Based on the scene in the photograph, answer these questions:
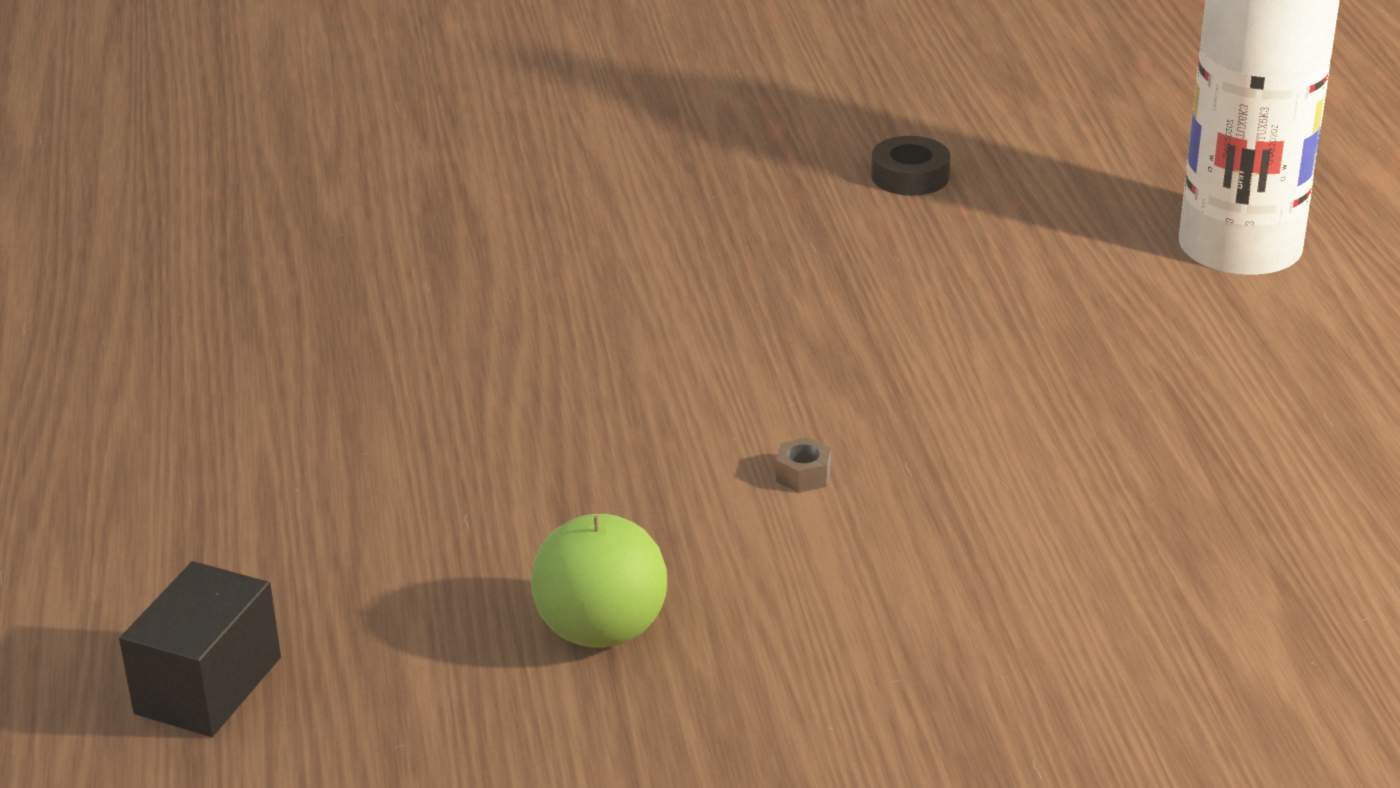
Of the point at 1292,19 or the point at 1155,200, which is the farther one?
the point at 1155,200

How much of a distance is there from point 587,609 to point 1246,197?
24.00 inches

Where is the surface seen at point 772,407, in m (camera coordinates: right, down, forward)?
(0.047, 0.009, 1.595)

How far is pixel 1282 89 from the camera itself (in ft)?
5.38

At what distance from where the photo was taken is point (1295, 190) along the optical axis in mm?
1693

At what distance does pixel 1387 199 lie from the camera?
1808 millimetres

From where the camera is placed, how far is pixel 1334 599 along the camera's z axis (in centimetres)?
142.4

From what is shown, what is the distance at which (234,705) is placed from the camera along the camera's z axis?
1354 millimetres

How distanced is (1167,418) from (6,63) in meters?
1.03

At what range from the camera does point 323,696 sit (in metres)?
1.37

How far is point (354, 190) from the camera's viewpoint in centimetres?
184.0

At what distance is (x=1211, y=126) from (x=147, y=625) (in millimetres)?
803

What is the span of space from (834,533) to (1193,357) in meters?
0.31

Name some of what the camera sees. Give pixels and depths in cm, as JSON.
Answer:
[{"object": "nut", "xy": [803, 464], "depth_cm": 151.3}]

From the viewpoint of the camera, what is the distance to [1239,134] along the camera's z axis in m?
1.67

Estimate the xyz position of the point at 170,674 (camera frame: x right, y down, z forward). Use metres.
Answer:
(-0.287, 0.152, 1.323)

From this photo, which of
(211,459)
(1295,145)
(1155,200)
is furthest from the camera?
(1155,200)

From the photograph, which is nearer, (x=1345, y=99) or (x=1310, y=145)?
(x=1310, y=145)
